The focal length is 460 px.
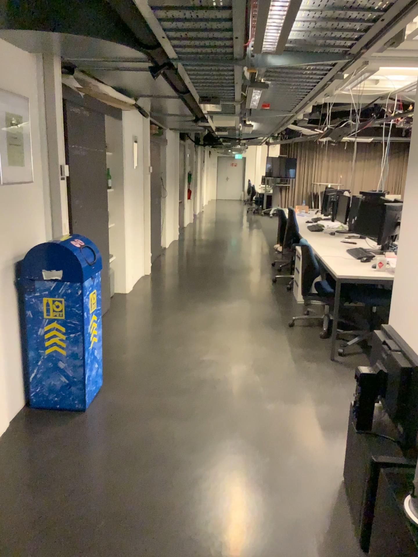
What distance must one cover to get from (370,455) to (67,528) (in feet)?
4.34

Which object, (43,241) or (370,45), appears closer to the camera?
(370,45)

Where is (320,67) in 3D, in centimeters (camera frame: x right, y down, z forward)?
(67, -122, 278)

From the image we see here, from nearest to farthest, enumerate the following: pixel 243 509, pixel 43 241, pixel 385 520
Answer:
pixel 385 520, pixel 243 509, pixel 43 241

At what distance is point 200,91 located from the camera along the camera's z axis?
363 cm

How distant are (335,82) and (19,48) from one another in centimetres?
204

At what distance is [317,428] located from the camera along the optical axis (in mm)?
2803

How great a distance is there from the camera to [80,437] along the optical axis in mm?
2654

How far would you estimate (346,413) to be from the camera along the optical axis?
2.98 meters

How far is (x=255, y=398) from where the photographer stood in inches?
125

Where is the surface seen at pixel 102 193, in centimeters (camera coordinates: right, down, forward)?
(-100, -75, 440)

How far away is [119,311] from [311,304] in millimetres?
2040

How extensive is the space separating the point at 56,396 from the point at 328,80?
108 inches

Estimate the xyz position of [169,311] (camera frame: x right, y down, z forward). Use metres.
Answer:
(-0.41, 0.42, 4.98)

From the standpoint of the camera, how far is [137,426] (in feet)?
9.12

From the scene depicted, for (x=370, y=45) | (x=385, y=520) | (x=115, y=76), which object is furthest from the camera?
(x=115, y=76)

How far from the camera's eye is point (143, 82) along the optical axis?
4.10 metres

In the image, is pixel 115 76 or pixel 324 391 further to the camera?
pixel 115 76

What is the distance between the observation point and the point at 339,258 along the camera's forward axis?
14.0 ft

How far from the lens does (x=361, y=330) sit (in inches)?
166

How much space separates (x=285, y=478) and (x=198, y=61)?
2255 millimetres

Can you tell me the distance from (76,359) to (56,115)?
5.38 ft
